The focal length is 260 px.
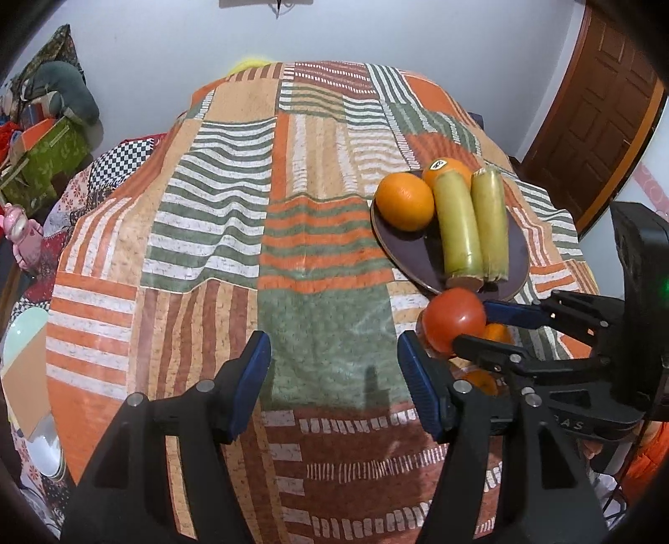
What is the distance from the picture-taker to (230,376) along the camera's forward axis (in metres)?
0.082

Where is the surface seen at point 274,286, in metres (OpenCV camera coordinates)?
(-0.050, 0.013, 0.207)

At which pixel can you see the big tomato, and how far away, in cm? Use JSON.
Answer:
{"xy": [454, 320], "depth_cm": 16.2}

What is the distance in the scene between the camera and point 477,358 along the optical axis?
0.444 ft

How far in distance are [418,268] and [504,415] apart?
174mm

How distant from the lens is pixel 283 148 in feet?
1.011

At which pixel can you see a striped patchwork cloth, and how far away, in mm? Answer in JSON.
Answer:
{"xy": [272, 209], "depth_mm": 262}

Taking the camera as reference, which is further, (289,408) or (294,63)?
(294,63)

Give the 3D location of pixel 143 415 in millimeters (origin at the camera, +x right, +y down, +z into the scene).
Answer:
(-60, 45, 53)

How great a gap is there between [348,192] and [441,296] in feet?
0.524

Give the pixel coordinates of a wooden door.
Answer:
(602, 109)

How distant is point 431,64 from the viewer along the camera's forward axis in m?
1.013

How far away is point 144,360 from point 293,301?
136mm

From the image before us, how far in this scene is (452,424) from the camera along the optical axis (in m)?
0.062

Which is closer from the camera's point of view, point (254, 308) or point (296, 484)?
point (296, 484)

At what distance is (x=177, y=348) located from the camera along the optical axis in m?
0.163

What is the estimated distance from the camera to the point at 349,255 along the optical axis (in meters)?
0.234

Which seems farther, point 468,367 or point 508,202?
point 508,202

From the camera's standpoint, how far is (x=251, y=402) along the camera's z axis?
83 mm

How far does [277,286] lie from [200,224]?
10.1cm
